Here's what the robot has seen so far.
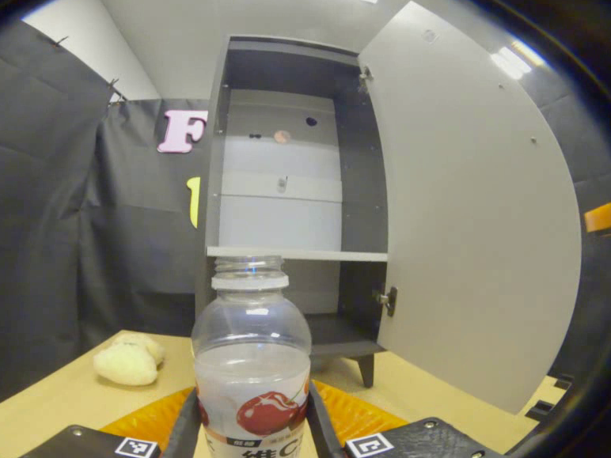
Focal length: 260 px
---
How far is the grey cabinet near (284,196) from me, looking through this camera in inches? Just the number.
29.2
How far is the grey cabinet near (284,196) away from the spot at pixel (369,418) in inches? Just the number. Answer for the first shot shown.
27.4
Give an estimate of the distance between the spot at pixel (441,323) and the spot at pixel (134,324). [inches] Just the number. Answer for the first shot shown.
44.4
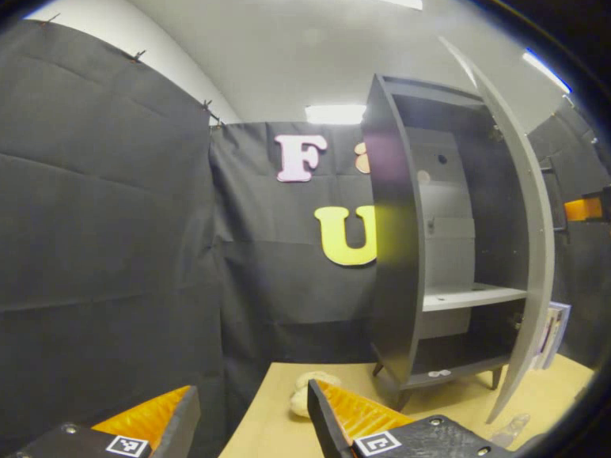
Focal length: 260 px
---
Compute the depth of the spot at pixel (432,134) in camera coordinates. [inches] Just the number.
32.7
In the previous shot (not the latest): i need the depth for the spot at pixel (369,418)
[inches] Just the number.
3.3
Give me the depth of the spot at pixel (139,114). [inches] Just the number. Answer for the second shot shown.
27.9
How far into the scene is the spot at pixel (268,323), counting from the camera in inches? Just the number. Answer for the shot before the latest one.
4.0
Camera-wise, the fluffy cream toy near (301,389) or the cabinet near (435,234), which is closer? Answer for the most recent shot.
fluffy cream toy
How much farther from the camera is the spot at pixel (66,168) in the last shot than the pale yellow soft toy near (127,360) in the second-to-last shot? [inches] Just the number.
2.2
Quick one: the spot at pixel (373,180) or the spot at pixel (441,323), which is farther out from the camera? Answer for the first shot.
spot at pixel (373,180)
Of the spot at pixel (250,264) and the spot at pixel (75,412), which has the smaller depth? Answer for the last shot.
spot at pixel (75,412)
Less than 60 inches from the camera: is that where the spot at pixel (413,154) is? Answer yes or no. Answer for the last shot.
yes
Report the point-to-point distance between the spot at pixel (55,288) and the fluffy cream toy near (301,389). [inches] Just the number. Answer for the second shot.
27.0
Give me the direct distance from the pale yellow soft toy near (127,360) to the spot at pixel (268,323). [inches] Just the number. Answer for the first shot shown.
19.4
